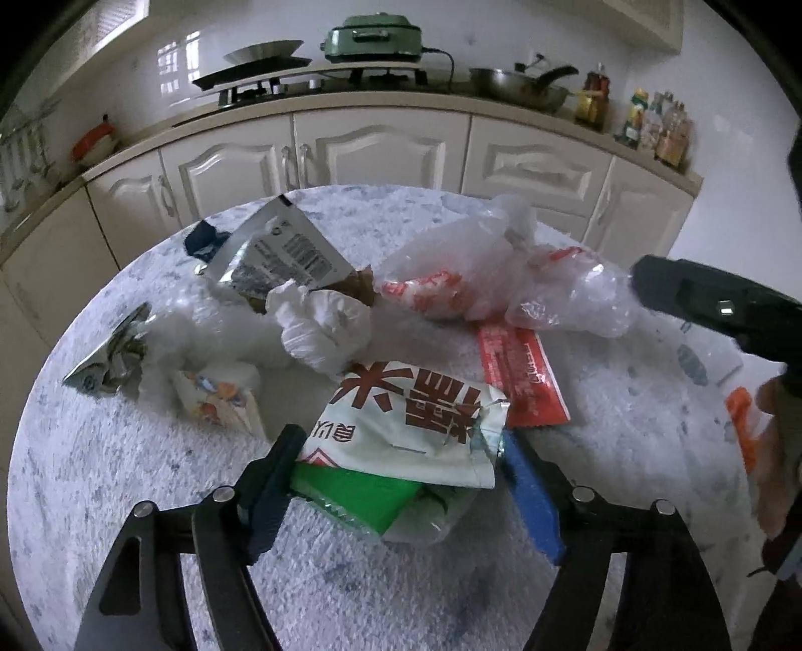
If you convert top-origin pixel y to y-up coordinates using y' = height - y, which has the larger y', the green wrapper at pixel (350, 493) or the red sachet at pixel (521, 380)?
the red sachet

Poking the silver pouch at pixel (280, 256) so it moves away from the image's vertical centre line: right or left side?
right

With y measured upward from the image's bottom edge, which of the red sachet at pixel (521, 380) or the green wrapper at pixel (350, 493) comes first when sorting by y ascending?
the green wrapper

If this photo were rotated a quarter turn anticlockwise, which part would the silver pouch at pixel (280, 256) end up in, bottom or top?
bottom

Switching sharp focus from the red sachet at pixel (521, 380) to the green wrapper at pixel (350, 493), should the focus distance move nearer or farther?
nearer

